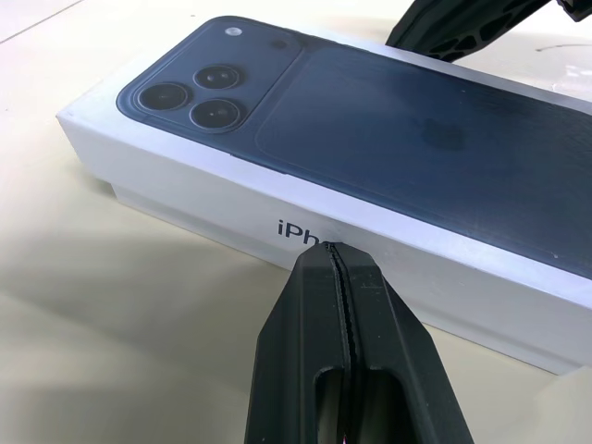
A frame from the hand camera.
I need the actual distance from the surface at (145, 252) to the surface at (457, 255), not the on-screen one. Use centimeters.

About 10.1cm, straight-line.

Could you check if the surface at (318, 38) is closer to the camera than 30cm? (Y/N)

Y

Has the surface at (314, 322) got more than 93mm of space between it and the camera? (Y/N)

N

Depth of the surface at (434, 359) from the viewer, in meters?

Around 0.061m.

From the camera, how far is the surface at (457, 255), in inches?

3.4in from the camera.

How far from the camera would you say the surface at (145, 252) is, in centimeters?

I'd estimate 12.8cm.

